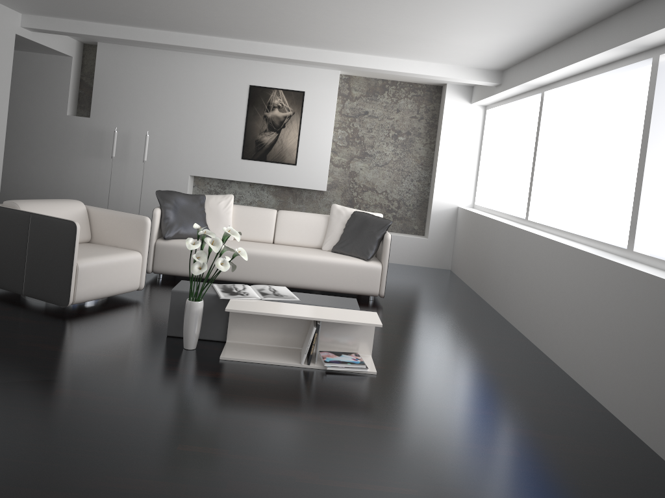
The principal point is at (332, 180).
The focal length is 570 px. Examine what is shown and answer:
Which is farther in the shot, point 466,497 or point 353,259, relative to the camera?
point 353,259

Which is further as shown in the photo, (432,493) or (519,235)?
(519,235)

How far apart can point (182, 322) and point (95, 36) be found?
3990mm

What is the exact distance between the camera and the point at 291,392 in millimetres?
3124

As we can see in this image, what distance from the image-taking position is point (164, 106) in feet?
25.2

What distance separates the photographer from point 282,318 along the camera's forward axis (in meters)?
3.78

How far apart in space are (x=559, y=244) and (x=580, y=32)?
5.41 feet

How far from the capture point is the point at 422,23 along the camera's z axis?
4730mm

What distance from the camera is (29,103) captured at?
7.65 metres

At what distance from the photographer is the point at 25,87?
7.65m

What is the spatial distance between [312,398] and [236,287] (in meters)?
1.14

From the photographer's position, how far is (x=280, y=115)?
7681 mm

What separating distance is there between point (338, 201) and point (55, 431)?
18.9ft

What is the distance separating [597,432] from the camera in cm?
307

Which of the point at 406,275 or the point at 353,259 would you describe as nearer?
the point at 353,259

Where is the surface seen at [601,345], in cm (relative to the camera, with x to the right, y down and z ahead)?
(168, 103, 357)

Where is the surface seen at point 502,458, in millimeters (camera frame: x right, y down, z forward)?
(791, 1295, 2662)

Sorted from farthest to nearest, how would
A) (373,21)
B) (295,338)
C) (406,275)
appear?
(406,275), (373,21), (295,338)

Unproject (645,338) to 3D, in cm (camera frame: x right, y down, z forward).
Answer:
(170, 86, 311)

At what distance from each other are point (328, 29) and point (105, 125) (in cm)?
387

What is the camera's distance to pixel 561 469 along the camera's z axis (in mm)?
2617

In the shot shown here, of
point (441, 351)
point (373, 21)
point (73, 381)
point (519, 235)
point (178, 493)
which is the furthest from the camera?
point (519, 235)

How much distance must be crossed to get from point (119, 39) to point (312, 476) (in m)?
5.46
